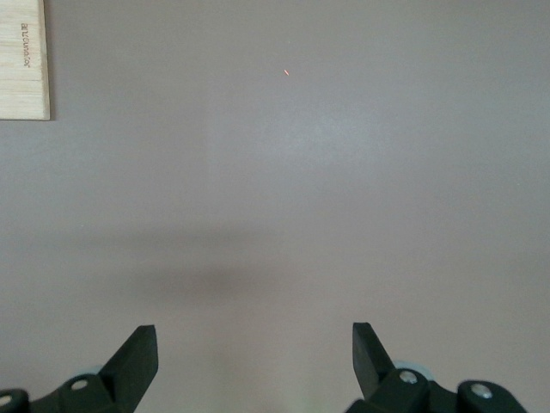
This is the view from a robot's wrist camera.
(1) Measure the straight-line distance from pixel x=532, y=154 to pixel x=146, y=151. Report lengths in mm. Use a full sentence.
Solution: A straight line from pixel x=532, y=154 to pixel x=146, y=151 would be 711 millimetres long.
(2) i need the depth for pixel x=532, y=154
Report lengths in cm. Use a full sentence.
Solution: In camera coordinates, pixel x=532, y=154 has a depth of 61.5 centimetres.
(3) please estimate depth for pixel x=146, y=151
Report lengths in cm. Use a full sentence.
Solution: Pixel x=146, y=151 lies at roughly 59.3 centimetres from the camera.
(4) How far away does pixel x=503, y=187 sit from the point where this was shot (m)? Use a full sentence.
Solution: The distance from the camera to pixel x=503, y=187 is 0.621 metres.
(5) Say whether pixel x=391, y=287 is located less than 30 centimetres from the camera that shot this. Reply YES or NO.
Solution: NO
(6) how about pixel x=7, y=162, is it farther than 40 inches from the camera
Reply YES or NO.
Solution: NO
